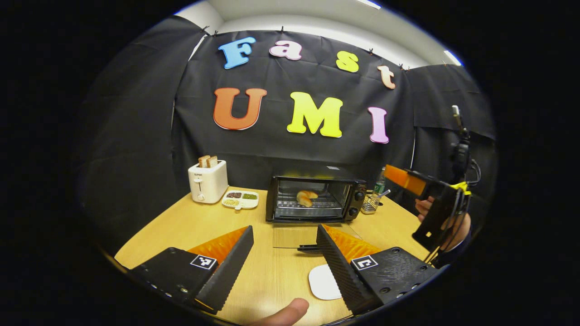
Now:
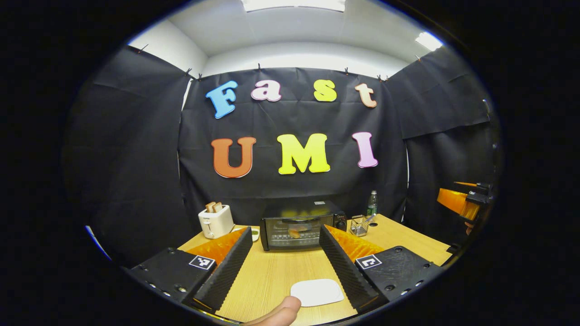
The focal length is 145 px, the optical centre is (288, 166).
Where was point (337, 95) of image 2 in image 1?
[359, 68]
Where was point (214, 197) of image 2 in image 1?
[208, 150]
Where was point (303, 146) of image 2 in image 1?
[318, 106]
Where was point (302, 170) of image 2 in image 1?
[313, 131]
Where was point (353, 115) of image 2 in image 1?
[371, 90]
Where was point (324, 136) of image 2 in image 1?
[340, 102]
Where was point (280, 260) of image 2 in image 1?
[287, 234]
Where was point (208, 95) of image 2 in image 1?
[221, 47]
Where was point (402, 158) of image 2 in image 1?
[409, 143]
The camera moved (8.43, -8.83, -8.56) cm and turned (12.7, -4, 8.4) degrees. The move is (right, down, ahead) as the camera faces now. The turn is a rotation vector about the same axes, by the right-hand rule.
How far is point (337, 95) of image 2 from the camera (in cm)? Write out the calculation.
In image 1: (359, 68)
Lens distortion: too large to triangulate
Estimated depth ≈ 95.3 cm
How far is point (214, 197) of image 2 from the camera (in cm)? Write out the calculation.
In image 1: (208, 150)
Lens distortion: too large to triangulate
Estimated depth ≈ 83.4 cm
